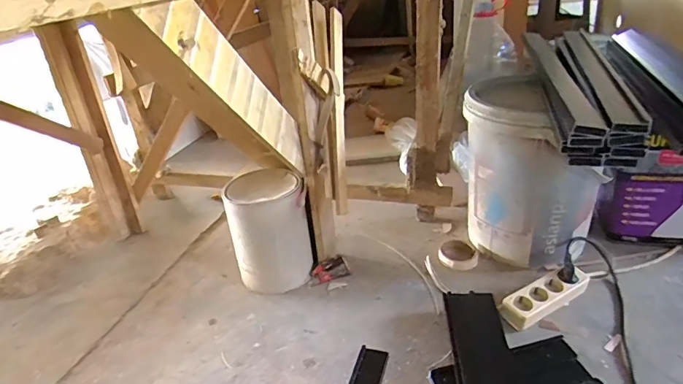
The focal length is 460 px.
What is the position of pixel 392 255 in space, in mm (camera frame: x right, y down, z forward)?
(125, 156, 1136)

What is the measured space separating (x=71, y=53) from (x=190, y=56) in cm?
61.8

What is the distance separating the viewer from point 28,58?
1.572 m

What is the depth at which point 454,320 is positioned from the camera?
2.758 feet

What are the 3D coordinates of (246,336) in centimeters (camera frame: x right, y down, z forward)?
(-19.3, 29.3, 93.0)

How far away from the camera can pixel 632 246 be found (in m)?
1.042

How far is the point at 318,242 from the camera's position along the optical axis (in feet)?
3.443

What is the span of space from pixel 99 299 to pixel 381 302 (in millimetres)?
642

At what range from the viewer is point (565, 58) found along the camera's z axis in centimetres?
104.1

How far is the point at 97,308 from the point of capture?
1.023m

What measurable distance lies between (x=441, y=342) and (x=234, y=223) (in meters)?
0.479

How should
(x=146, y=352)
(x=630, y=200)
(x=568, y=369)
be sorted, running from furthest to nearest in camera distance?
(x=630, y=200) → (x=146, y=352) → (x=568, y=369)

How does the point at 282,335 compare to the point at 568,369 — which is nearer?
the point at 568,369

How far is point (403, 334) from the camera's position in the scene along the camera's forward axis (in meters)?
0.888

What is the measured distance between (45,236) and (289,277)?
653 mm

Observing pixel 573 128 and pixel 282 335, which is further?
pixel 282 335

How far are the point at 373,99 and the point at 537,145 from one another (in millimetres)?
1530

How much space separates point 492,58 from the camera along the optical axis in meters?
1.728

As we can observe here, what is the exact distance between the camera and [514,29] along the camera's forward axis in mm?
2111

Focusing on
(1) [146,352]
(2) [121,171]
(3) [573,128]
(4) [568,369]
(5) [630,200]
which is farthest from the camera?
(2) [121,171]

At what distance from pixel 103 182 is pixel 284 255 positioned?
55.4cm

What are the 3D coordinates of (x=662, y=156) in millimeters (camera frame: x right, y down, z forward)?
(656, -72, 940)

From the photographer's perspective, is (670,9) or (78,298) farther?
(670,9)
